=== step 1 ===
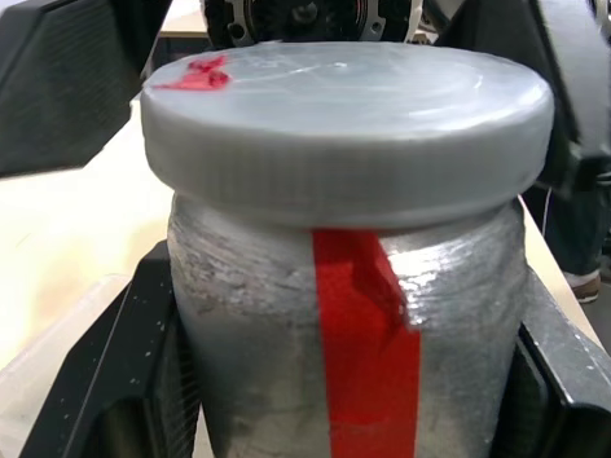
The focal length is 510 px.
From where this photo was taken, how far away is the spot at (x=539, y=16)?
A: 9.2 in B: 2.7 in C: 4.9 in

B

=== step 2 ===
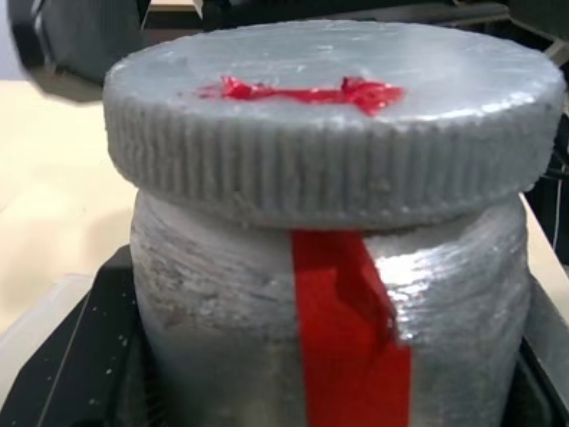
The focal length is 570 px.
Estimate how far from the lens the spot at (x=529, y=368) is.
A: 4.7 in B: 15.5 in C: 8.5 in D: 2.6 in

D

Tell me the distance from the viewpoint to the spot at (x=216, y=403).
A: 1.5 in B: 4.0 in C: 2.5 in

C

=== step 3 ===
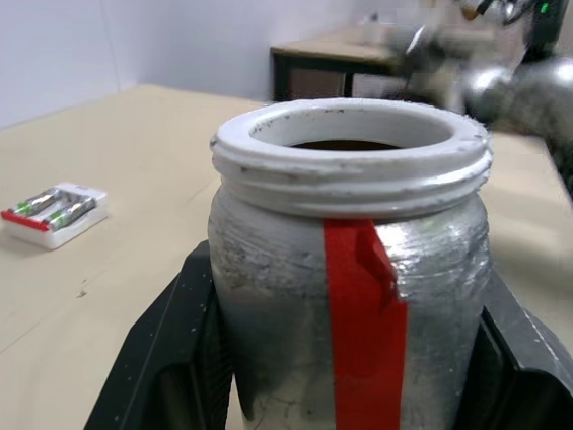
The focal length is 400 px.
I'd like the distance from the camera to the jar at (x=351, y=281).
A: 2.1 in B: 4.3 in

A

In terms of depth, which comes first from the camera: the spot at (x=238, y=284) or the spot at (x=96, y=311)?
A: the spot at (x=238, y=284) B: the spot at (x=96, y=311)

A

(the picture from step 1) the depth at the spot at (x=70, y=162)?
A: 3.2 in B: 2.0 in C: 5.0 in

A

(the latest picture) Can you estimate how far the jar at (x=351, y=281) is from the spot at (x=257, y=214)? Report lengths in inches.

0.7 in.

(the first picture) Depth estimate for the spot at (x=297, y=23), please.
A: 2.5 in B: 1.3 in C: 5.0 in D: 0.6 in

C

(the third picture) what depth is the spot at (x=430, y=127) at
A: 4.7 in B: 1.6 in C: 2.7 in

C

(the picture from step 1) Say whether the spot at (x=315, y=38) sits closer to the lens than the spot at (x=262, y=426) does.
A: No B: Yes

A

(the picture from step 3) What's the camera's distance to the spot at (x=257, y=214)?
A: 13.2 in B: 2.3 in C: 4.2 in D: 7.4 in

B

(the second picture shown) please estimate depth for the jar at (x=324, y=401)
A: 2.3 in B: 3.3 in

A

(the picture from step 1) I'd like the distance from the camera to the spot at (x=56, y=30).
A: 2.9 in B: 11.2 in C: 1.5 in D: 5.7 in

A

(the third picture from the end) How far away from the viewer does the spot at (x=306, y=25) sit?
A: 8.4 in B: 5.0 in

B

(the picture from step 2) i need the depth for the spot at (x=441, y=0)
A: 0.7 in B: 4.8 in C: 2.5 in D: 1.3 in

B

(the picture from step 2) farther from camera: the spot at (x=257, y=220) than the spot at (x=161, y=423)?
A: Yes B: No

B

